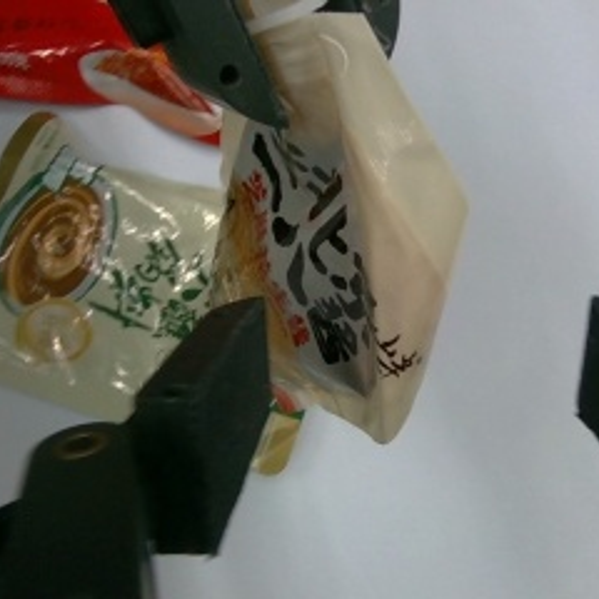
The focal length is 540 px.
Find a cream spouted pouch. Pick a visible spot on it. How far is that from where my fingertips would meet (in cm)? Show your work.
Where the fingertips would meet: at (423, 330), depth ≈ 11.2 cm
Cream spouted pouch: at (56, 308), depth ≈ 23.7 cm
Ahead = object depth - fingertip depth = 23.7 - 11.2 = 12.5 cm
Right of the fingertips ≈ -15.2 cm
Down from the fingertips ≈ -0.2 cm
Distance = √(ahead² + right² + down²) = √(12.5² + (-15.2)² + (-0.2)²) = 19.7 cm
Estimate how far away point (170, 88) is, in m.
0.271
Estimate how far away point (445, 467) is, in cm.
27.5
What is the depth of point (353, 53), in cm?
7.6
